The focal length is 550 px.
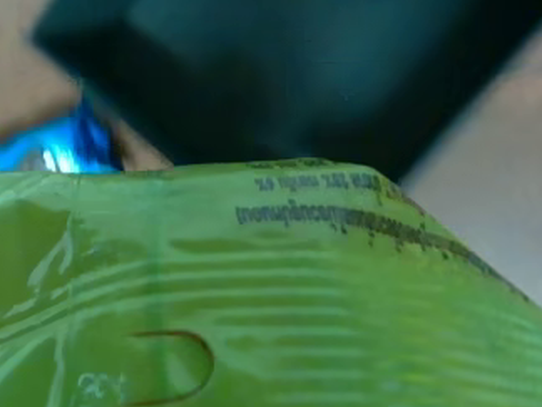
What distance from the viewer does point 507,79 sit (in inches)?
12.06

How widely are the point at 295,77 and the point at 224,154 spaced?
6.1 centimetres

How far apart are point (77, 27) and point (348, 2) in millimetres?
162

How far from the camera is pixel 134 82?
0.338 m

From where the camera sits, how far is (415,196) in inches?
12.47

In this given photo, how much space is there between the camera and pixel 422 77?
0.311 m

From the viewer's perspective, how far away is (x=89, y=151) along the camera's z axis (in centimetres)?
31.2

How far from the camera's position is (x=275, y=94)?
325mm

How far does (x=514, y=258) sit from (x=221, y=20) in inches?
8.26

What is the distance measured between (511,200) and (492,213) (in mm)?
11

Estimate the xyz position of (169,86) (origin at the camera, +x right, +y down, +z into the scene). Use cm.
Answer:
(-6.4, -7.3, 33.4)

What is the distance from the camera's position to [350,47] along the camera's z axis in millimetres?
317

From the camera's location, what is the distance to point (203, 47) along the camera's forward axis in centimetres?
33.0

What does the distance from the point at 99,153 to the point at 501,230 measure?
22.7 cm

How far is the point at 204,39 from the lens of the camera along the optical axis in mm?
330

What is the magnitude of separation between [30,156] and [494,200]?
26.2 centimetres

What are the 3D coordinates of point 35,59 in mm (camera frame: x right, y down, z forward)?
(-159, -98, 348)

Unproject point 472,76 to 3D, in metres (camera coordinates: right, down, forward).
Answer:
(0.104, -0.067, 0.307)
